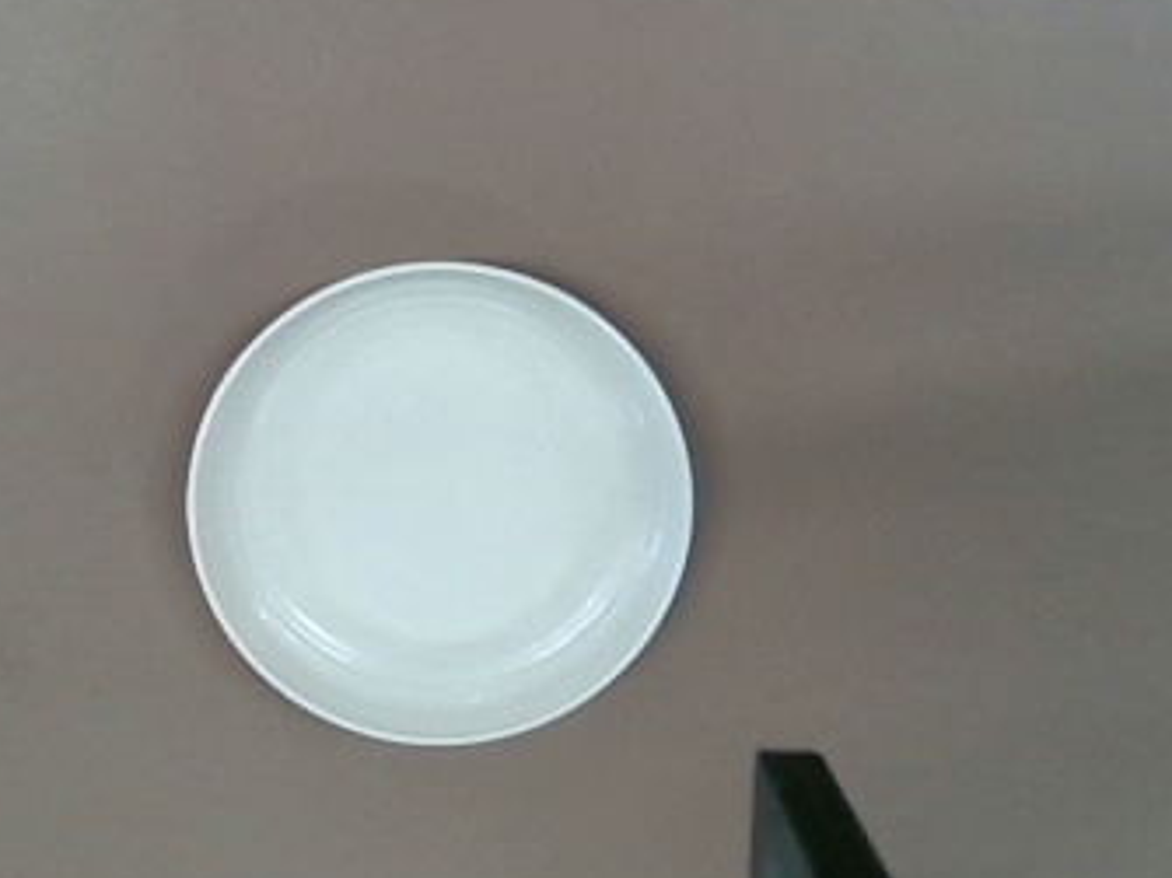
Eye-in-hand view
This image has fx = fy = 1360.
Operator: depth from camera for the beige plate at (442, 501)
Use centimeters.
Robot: The beige plate at (442, 501) sits about 55.1 centimeters away.
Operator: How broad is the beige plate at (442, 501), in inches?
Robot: Best guess: 7.9 inches.
